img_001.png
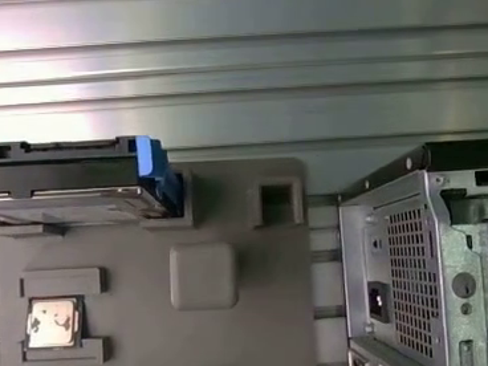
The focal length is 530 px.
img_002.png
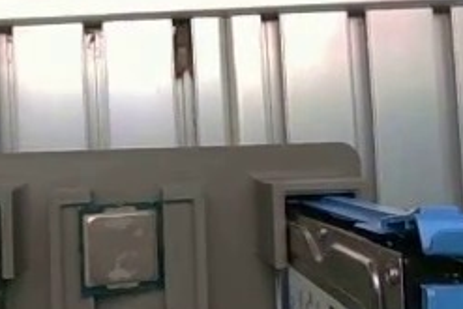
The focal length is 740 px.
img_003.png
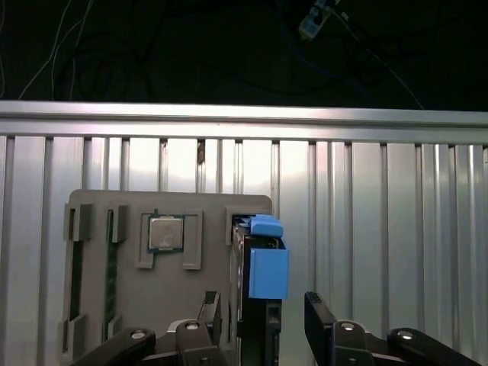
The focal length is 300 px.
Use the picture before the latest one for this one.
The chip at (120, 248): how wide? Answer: 31 mm or so.
